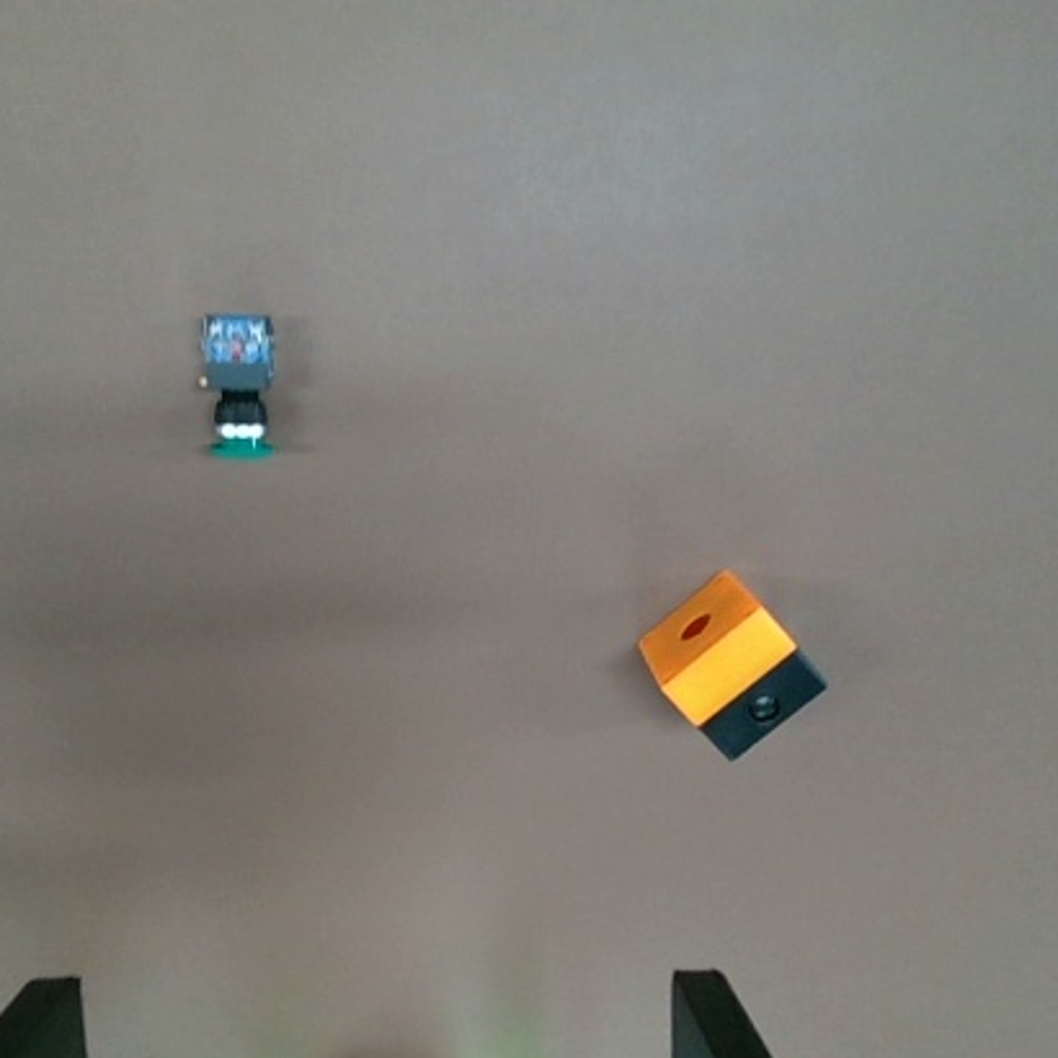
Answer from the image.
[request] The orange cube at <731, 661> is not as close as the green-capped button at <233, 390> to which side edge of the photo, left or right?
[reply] left
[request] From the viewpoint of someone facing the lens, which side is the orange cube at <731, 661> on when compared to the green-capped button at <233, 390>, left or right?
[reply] left
